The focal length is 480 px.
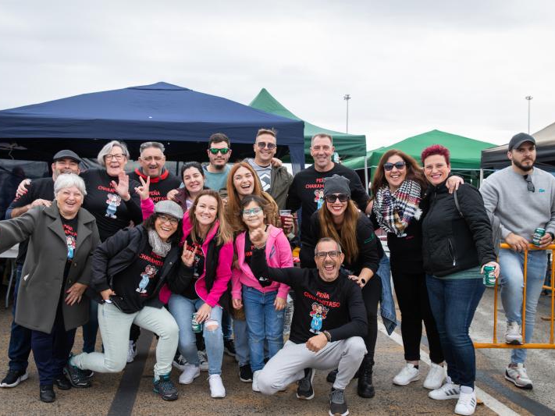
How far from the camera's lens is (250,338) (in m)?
3.67

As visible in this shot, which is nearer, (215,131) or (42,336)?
(42,336)

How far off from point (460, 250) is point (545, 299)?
212 inches

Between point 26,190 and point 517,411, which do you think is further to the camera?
point 26,190

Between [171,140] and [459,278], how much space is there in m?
3.74

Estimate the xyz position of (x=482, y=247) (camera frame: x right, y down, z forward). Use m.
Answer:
(1.31, 0.26, 3.14)

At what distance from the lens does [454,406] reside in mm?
3407

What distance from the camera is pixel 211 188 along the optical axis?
4434mm

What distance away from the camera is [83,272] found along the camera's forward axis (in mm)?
3483

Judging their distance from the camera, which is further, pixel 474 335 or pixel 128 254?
pixel 474 335

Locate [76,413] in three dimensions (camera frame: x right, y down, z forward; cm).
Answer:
(-132, 135, 316)

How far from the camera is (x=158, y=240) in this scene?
350 cm

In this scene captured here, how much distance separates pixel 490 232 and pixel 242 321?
1.89 metres

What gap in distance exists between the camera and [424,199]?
11.7 feet

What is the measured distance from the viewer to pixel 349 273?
143 inches

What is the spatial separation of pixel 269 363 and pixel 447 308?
4.18ft

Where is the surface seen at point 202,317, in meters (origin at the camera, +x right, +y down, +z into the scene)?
(-0.56, 0.81, 3.59)

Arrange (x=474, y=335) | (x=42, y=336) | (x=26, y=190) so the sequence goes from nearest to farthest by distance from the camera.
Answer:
(x=42, y=336)
(x=26, y=190)
(x=474, y=335)

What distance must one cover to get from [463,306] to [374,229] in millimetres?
888

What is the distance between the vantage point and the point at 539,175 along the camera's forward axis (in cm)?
386

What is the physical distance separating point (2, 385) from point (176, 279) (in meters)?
1.48

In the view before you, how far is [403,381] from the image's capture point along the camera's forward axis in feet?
12.3

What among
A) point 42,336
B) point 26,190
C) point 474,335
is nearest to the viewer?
point 42,336
